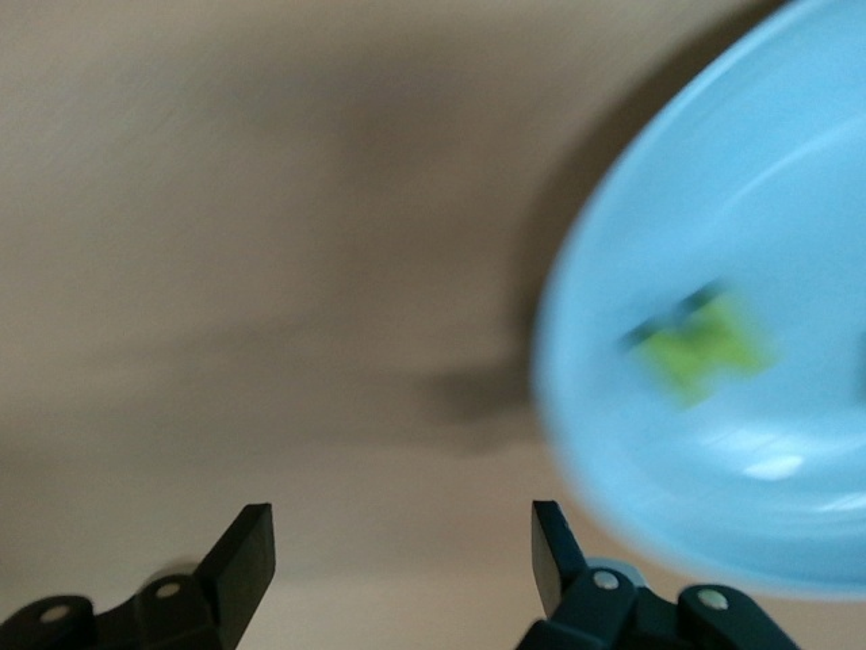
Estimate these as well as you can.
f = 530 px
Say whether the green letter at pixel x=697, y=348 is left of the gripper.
Nope.
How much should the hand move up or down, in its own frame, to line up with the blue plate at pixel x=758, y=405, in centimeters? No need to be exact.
Up: 3 cm.
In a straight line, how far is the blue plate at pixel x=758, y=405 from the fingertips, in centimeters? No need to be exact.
12 cm.
